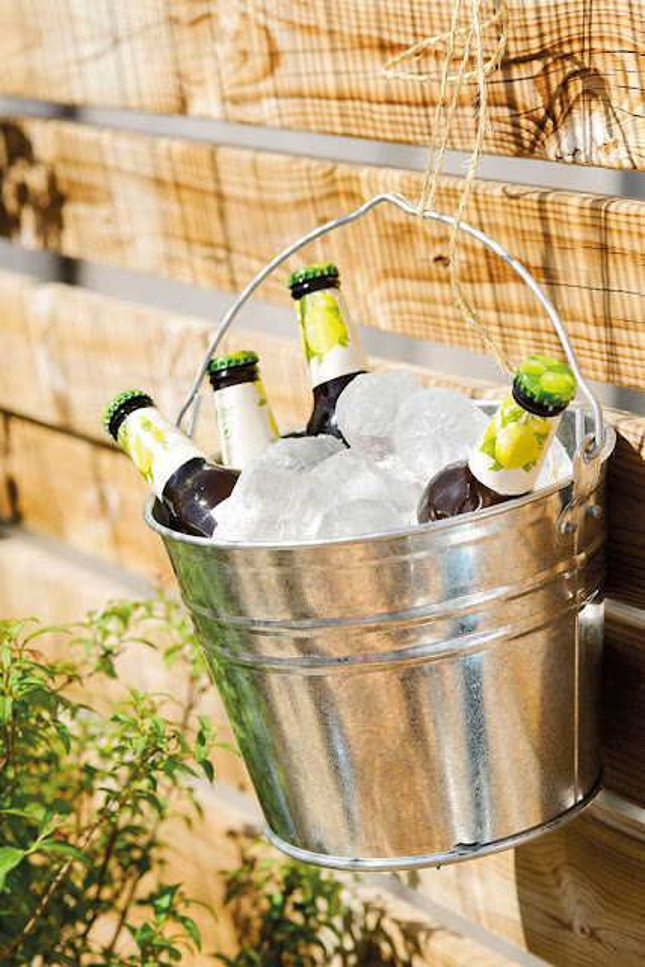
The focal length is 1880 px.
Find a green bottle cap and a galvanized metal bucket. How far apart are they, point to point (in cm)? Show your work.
Green bottle cap: at (546, 381), depth ≈ 88.6 cm
Galvanized metal bucket: at (413, 662), depth ≈ 94.2 cm
Gap across the image ≈ 15.0 cm
Depth gap = 94.2 - 88.6 = 5.6 cm
Total distance = √(gap across the image² + depth gap²) = √(15.0² + 5.6²) = 16.0 cm
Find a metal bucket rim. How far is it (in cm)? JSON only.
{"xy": [379, 534], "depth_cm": 90.3}
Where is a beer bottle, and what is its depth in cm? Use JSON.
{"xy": [325, 342], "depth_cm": 107.4}
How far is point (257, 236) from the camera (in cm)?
137.9
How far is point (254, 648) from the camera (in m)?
0.979
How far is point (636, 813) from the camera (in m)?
1.180
